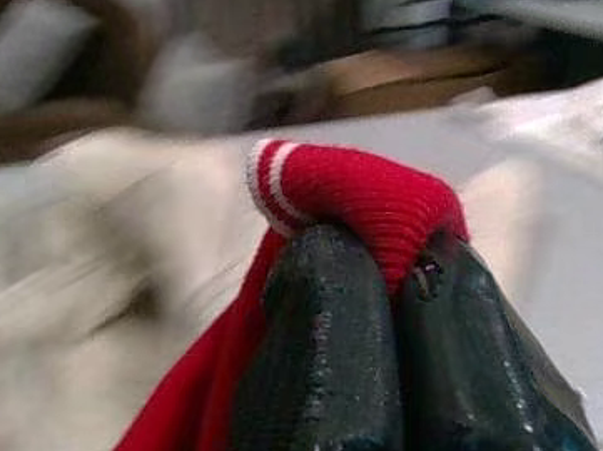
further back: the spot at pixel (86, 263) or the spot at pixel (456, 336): spot at pixel (86, 263)
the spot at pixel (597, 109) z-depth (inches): 29
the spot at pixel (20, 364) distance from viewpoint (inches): 12
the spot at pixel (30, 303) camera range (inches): 12
